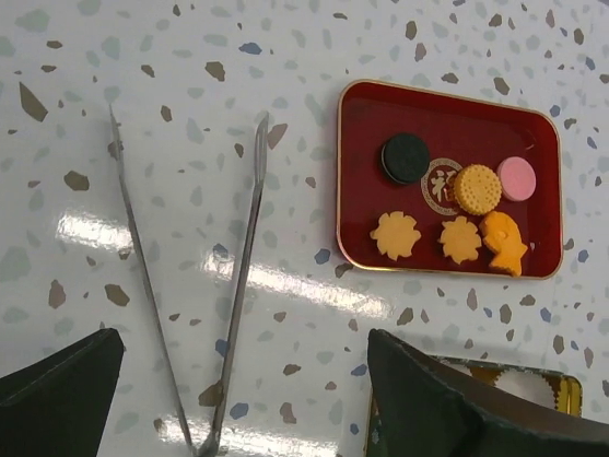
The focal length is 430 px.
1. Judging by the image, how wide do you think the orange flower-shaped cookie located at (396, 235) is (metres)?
0.036
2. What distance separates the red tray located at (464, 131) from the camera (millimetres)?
416
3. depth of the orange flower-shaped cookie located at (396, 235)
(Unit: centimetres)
36.9
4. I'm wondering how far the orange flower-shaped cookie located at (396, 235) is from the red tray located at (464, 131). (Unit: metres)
0.142
